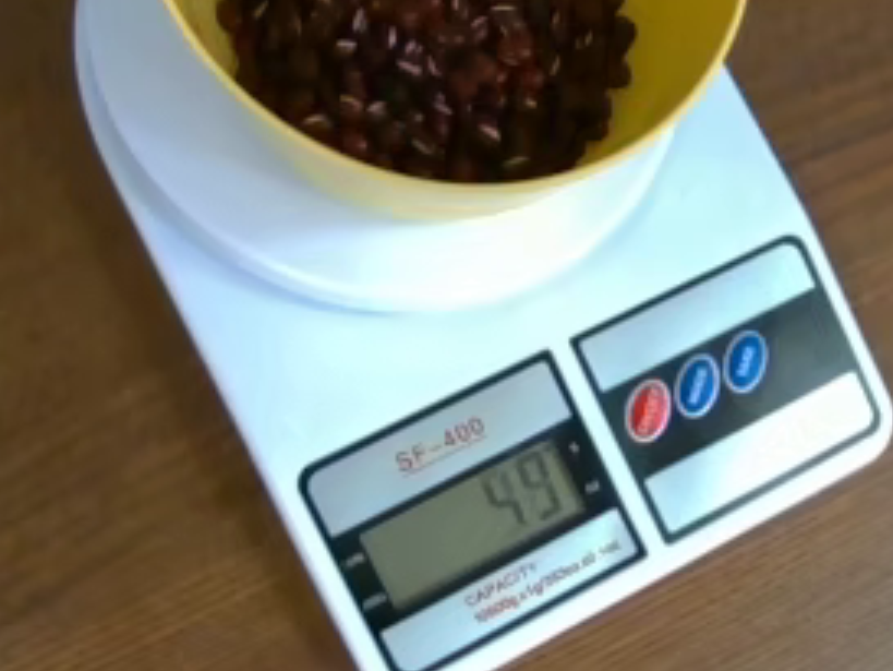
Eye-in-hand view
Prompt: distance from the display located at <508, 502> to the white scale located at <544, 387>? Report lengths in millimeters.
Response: 29 millimeters

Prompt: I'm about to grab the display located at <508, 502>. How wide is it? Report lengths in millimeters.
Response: 19 millimeters

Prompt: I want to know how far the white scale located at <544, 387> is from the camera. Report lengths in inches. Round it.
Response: 10 inches

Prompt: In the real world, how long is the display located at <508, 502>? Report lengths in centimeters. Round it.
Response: 5 centimeters

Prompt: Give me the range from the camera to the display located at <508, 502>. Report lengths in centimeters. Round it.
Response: 25 centimeters

